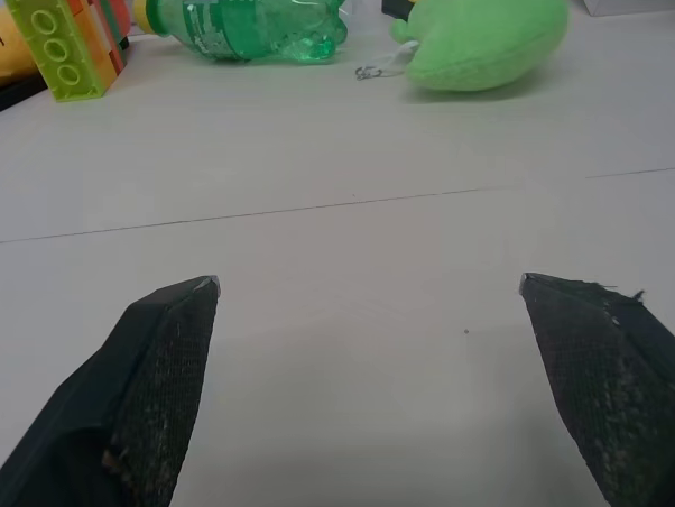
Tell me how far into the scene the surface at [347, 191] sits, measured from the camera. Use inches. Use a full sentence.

Relative to the camera, the surface at [347, 191] sits at a depth of 7.9 inches.

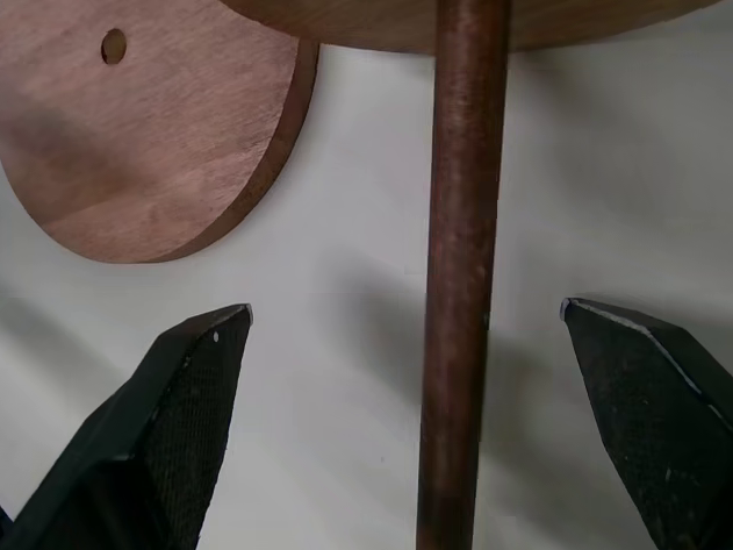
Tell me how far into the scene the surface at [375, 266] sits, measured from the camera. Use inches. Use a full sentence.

Relative to the camera, the surface at [375, 266] sits at a depth of 5.3 inches.

